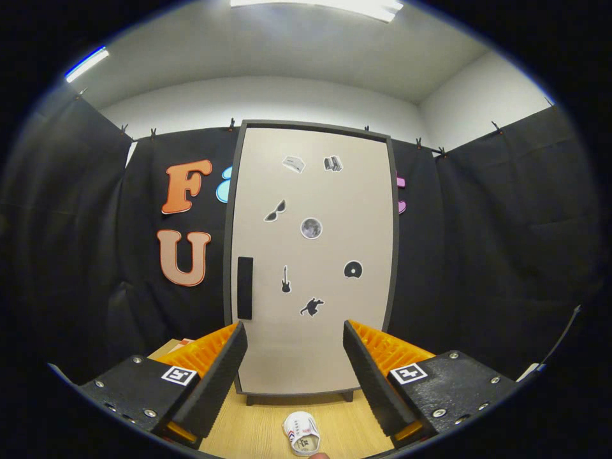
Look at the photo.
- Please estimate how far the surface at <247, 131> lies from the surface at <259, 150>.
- Roughly 3.2 in.
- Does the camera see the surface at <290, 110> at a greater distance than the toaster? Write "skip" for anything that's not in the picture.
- skip
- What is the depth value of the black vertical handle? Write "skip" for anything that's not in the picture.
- Roughly 16.1 in.
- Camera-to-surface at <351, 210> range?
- Roughly 18.1 in.
